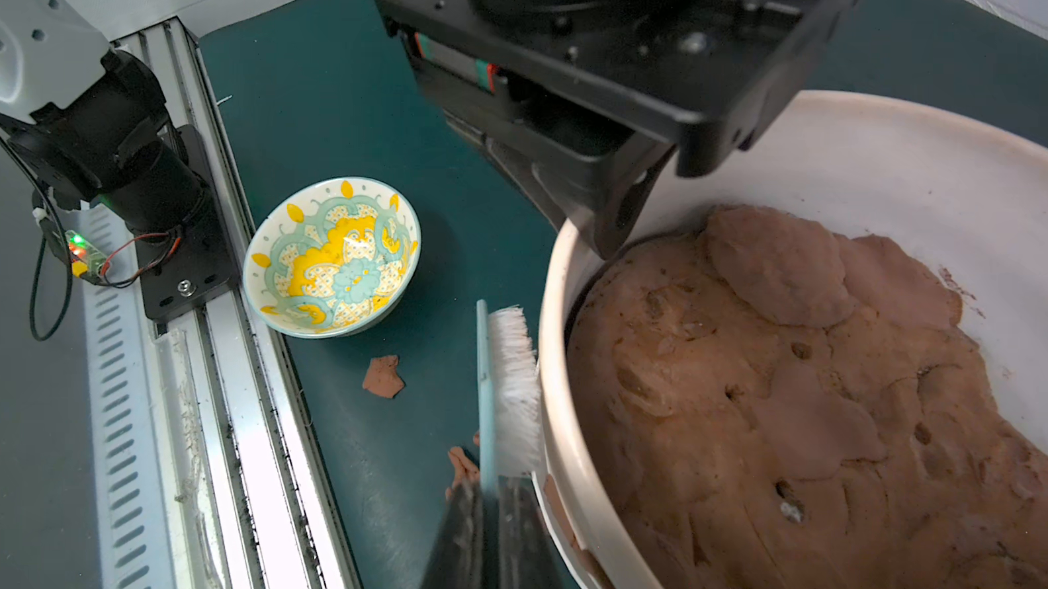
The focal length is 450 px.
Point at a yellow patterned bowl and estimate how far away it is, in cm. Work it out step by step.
Pixel: (332, 254)
Opposite edges: (262, 223), (401, 292)
Size in the image = √((401 − 262)² + (292 − 223)²) = 155 px
Physical size ≈ 11.8 cm
Distance = focal length × physical size ÷ size in the image = 450 × 11.8 ÷ 155 = 34.3 cm
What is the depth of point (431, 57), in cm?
13.0
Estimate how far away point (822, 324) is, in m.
0.196
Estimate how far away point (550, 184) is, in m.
0.138
